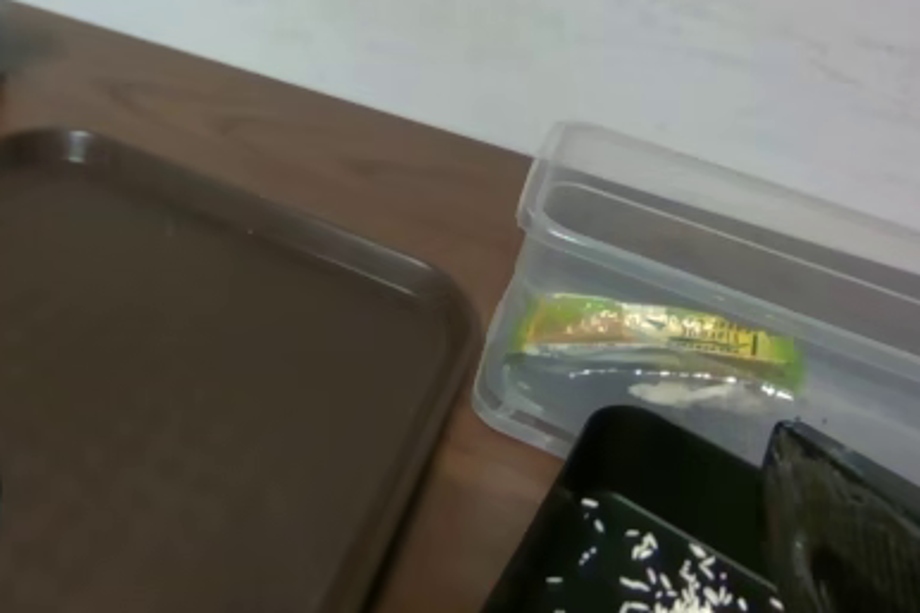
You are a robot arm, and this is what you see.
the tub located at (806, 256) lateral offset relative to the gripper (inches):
right by 8
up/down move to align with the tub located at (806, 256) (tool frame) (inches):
down by 4
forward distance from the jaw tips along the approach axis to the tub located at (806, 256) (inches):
10
